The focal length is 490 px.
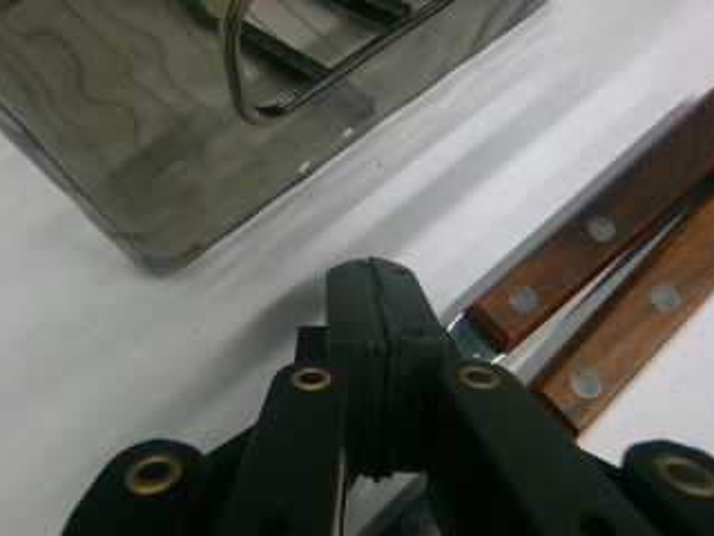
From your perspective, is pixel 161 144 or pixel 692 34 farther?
pixel 692 34

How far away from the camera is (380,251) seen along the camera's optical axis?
0.409 feet

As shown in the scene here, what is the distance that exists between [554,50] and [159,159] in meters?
0.125

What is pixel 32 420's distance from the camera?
0.106m

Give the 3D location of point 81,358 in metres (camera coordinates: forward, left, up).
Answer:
(0.112, 0.067, -0.022)

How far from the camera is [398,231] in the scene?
12.7cm

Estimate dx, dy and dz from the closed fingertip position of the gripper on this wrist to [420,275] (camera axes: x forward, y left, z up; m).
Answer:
(0.009, -0.015, 0.006)

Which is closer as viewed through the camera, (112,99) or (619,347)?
(112,99)

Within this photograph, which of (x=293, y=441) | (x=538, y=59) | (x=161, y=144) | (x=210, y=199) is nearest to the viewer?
(x=293, y=441)

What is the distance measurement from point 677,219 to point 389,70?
0.079m

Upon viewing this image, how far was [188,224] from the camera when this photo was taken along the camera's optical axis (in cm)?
10.5

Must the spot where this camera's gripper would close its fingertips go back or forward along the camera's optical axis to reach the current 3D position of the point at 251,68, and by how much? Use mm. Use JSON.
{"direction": "forward", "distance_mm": 27}

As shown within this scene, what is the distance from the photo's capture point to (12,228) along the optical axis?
0.123 metres

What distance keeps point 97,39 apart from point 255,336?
7.3 cm

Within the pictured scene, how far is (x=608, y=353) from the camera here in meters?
0.109

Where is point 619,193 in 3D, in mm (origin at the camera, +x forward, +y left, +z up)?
(121, -63, 18)

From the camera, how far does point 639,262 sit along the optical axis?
11.9 cm

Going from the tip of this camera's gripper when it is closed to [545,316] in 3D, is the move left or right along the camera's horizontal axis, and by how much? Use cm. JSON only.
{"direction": "right", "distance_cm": 4.1}

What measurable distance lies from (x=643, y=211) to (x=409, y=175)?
0.187 ft

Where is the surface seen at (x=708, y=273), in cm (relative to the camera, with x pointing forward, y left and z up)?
(11.6, -8.0, -0.1)

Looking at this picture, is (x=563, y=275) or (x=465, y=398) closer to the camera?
(x=465, y=398)

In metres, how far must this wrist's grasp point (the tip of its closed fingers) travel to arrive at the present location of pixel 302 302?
0.016

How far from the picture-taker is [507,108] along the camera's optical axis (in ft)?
0.465

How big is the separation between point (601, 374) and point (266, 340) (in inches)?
2.94

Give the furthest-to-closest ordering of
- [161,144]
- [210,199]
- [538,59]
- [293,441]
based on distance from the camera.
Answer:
1. [538,59]
2. [210,199]
3. [161,144]
4. [293,441]

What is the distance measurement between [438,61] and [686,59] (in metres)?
0.077

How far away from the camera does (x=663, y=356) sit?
0.387 ft
